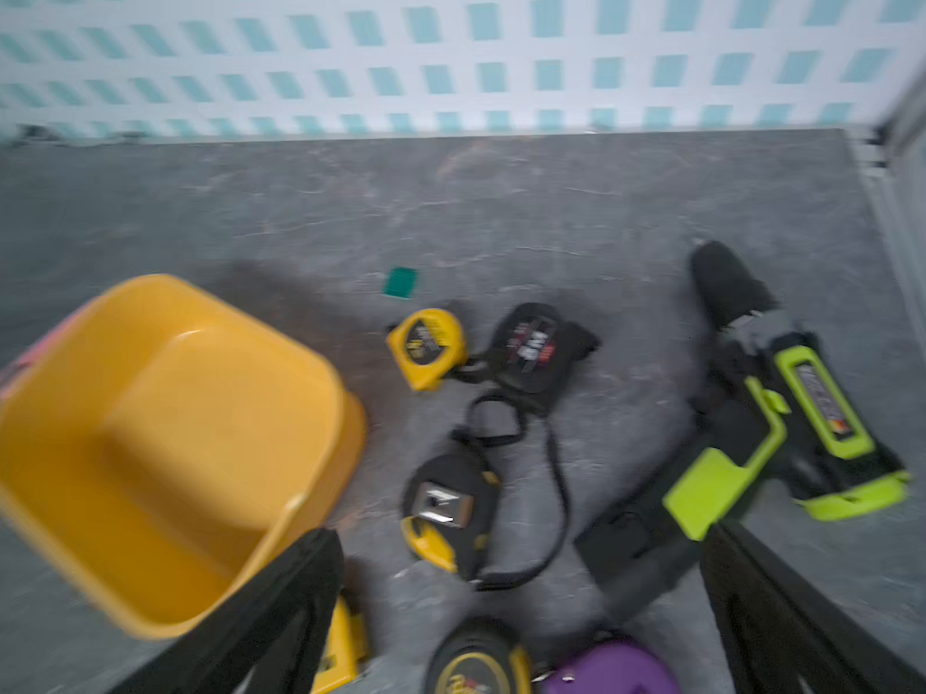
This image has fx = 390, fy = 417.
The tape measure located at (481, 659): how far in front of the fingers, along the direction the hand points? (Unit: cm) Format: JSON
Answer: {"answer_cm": 5.8}
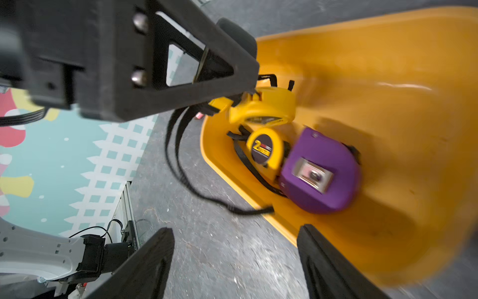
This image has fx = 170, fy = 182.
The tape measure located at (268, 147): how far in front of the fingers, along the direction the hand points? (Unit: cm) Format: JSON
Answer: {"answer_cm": 12.1}
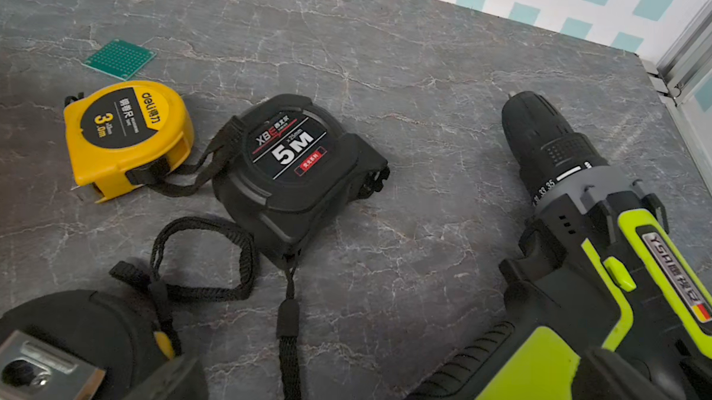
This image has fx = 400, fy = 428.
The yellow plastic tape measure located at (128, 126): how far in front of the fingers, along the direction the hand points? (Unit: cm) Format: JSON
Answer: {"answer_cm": 12.1}
